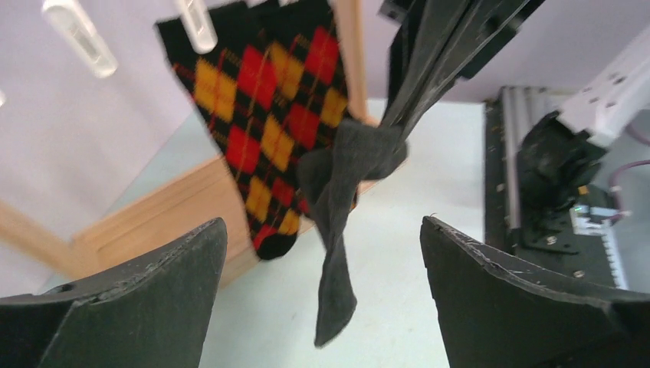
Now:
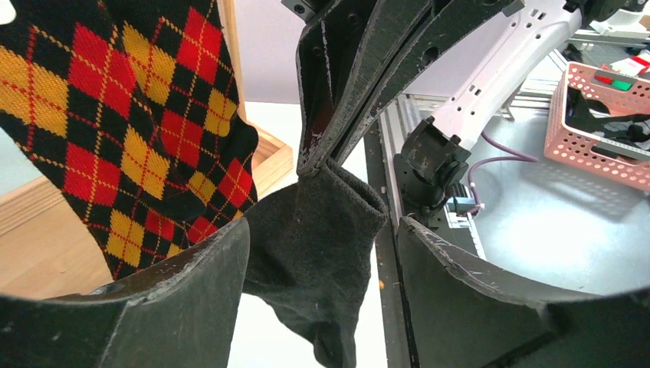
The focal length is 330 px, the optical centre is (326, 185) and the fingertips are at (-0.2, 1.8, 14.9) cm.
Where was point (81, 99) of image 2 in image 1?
[242, 96]
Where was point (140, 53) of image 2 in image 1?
[281, 62]
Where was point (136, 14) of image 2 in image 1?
[282, 34]
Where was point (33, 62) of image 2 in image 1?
[220, 72]
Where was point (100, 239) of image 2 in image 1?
[242, 198]
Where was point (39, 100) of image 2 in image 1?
[219, 97]
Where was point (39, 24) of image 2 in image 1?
[228, 46]
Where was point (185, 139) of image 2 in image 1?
[305, 126]
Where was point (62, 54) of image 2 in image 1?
[236, 65]
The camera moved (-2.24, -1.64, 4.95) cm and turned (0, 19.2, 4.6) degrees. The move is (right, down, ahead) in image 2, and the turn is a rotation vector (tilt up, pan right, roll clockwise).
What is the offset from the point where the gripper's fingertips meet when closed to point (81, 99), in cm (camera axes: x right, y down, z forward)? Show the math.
Match in image 1: (242, 96)
Lens distortion: small, but the shift is too small to rely on once the turn is undone
Depth by eye ≈ 18.6 cm
Right of the camera ≈ -14.0 cm
Down from the camera ≈ -4.9 cm
Offset = (right, down, depth) - fingertips = (-14.0, -4.9, 18.6) - (-0.2, 1.8, 14.9) = (-13.8, -6.7, 3.7) cm
If I closed now, would that point be between the fingertips? no
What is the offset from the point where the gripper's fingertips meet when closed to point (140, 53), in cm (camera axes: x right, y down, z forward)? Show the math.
Match in image 1: (281, 62)
Lens distortion: small
Without the rotation = (281, 62) rotated by (0, -19.2, -4.6) degrees = (147, 57)
Disparity in x = 147 - 140 = 7 px, too small to triangulate
Depth by eye ≈ 19.6 cm
Right of the camera ≈ -11.2 cm
Down from the camera ≈ -7.9 cm
Offset = (right, down, depth) - fingertips = (-11.2, -7.9, 19.6) - (-0.2, 1.8, 14.9) = (-11.0, -9.7, 4.7) cm
If I closed now, would that point be between the fingertips? no
